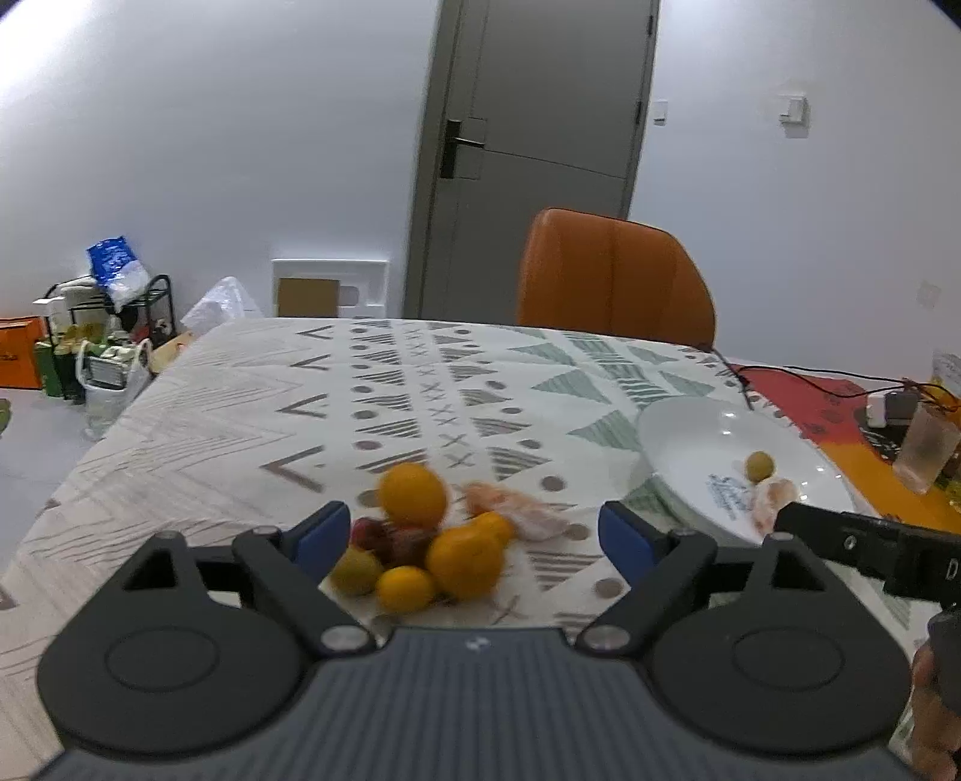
Were the white plate at (695, 440) exchanged with an item placed at the very middle of the picture, in which direction, left or right, would the white plate at (695, 440) be carried?
A) left
B) right
-> A
Which side of centre would the white plate at (695, 440) appear on in a copy of this photo wrongly mirrored left-to-right once, left or right?
A) left
B) right
-> A
